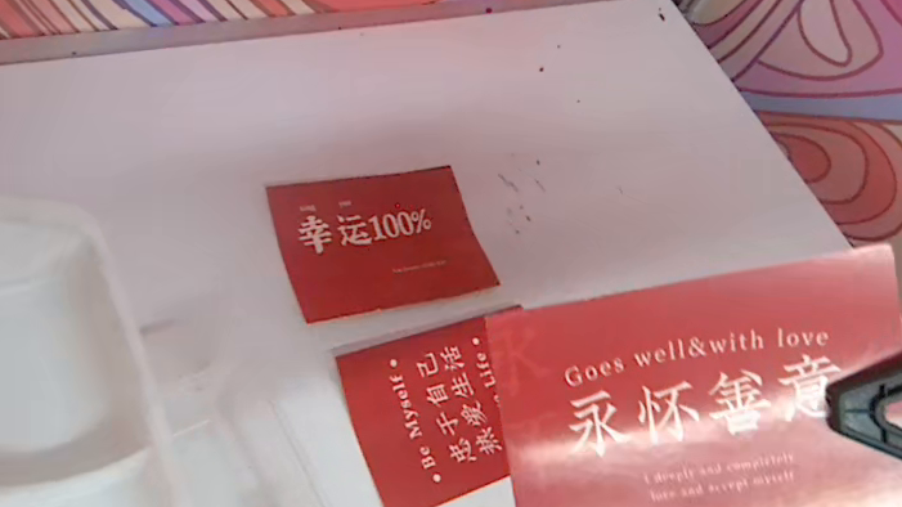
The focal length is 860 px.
[INFO] the red card at pixel x=380, y=245 breadth (inches): 4
[INFO] depth at the red postcard at pixel x=681, y=460 (inches): 13
[INFO] the red card at pixel x=380, y=245 z-depth (inches): 23
[INFO] direct distance the red card at pixel x=380, y=245–the red postcard at pixel x=681, y=460 (inches): 11
